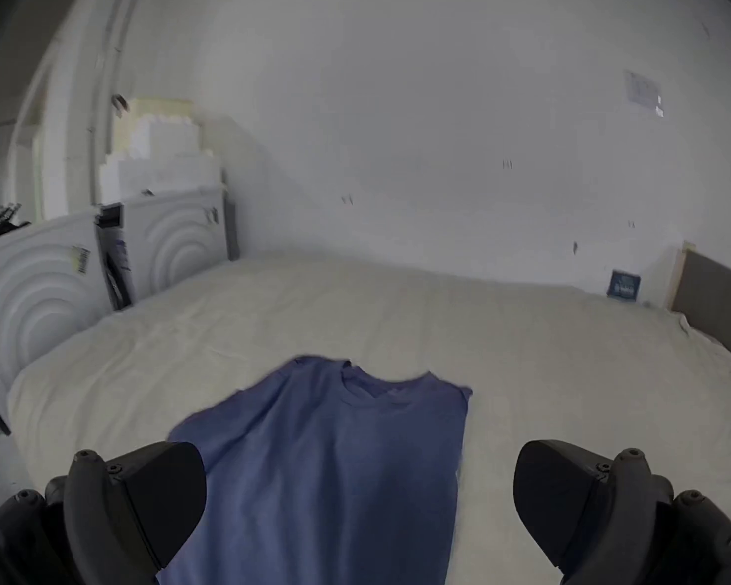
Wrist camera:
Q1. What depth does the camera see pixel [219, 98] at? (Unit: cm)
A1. 114.4 centimetres

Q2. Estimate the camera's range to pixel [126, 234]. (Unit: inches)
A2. 28.5 inches

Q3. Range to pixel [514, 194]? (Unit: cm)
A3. 95.9 centimetres

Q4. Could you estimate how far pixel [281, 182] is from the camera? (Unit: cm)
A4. 122.5 centimetres

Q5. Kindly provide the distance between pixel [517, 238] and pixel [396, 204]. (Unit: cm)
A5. 51.0 centimetres

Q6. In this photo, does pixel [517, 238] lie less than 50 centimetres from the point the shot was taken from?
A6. No

